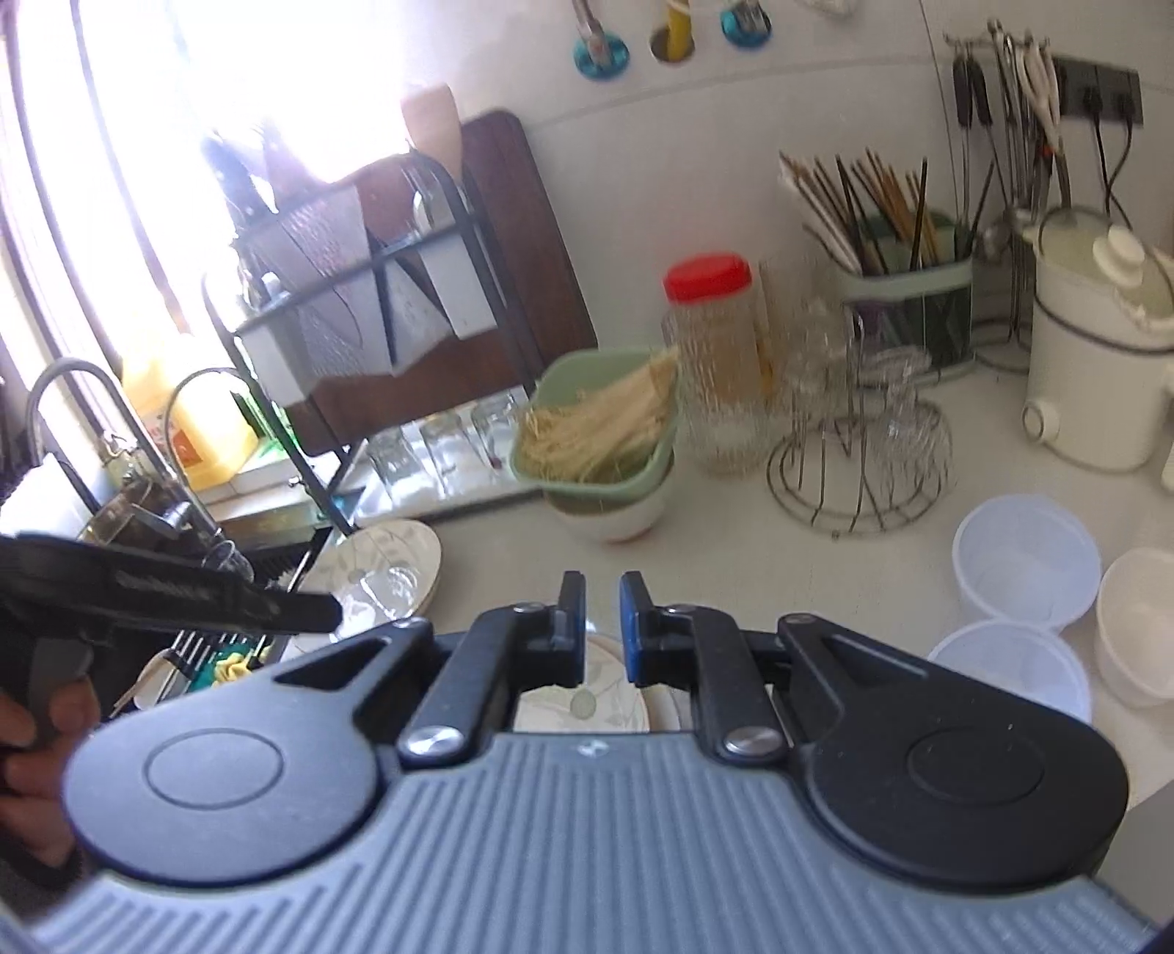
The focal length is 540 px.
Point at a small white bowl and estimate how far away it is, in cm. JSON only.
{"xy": [605, 521], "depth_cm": 43.0}
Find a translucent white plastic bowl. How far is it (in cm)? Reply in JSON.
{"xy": [1033, 664], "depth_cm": 23.0}
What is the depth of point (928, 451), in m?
0.348
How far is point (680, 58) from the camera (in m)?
0.450
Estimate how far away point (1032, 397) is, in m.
0.401
